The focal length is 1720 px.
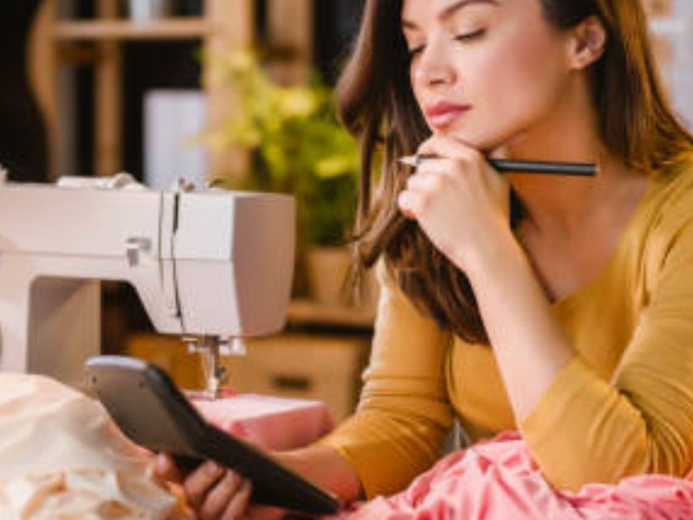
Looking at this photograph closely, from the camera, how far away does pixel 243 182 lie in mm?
4246

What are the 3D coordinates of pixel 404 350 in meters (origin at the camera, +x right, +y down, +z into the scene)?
(0.06, 0.10, 1.89)

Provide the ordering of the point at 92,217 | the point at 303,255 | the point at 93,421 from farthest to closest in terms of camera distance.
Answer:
the point at 303,255 → the point at 92,217 → the point at 93,421

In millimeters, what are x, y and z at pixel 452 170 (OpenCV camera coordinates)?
(100, -84, 1649)

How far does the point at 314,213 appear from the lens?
4284 millimetres

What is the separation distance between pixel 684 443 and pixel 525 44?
44 cm

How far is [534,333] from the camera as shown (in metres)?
1.57

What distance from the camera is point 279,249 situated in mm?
1804

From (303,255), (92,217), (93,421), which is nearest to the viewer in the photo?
(93,421)

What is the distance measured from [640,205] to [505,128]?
6.5 inches

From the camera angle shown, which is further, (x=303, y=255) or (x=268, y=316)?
(x=303, y=255)

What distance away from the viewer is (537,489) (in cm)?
152

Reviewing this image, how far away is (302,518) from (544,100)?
0.50 metres

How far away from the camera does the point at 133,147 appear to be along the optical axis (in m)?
5.01

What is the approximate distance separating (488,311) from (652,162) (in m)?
0.34

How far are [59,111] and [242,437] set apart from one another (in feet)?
11.1

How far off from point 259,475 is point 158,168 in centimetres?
314

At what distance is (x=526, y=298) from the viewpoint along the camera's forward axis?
158 centimetres

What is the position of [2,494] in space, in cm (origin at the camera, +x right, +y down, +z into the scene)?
(-29, 20, 142)

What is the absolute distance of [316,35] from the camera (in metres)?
4.80

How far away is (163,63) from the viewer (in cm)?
496

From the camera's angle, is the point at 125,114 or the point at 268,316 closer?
the point at 268,316
